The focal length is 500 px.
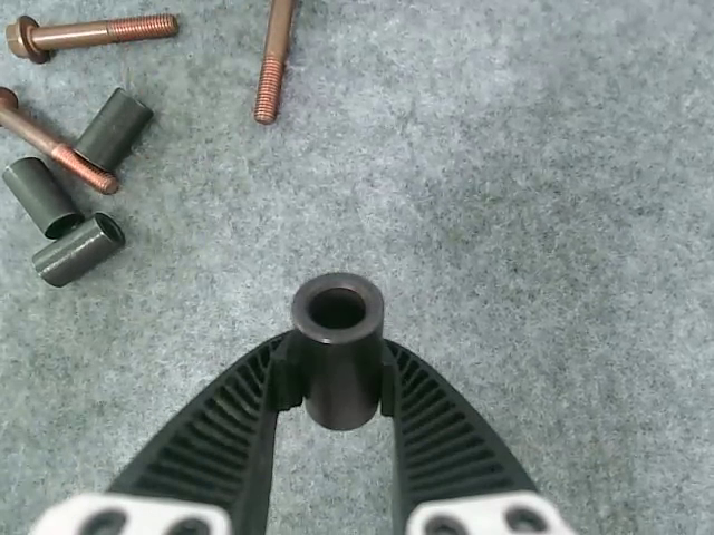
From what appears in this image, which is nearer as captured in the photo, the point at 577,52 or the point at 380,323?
the point at 380,323

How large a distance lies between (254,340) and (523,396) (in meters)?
0.118

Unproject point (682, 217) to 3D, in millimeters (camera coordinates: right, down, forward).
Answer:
(132, -21, 213)

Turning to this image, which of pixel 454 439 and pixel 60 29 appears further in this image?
pixel 60 29

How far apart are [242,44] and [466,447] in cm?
21.3

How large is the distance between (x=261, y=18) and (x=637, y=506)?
0.879 feet

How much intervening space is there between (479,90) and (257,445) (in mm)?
186

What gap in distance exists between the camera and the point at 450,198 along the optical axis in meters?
0.221

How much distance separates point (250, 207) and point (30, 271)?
10.7 centimetres

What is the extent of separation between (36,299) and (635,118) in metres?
0.279

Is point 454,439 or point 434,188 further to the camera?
point 434,188

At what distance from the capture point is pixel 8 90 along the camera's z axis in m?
0.231

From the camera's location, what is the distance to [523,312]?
21.5cm

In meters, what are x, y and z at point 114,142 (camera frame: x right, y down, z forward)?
(-0.111, -0.055, 0.221)

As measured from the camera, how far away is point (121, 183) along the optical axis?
0.234m

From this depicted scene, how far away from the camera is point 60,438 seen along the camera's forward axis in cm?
22.5

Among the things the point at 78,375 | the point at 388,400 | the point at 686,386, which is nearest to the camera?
the point at 388,400

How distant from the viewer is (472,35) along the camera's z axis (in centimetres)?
22.6

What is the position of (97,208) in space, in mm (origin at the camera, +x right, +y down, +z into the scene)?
(-125, -27, 233)

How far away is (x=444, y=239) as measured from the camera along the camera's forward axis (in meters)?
0.220

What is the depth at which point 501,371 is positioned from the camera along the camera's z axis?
0.213 meters

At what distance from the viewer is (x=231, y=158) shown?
0.231 meters

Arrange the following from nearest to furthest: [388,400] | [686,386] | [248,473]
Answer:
[248,473] → [388,400] → [686,386]
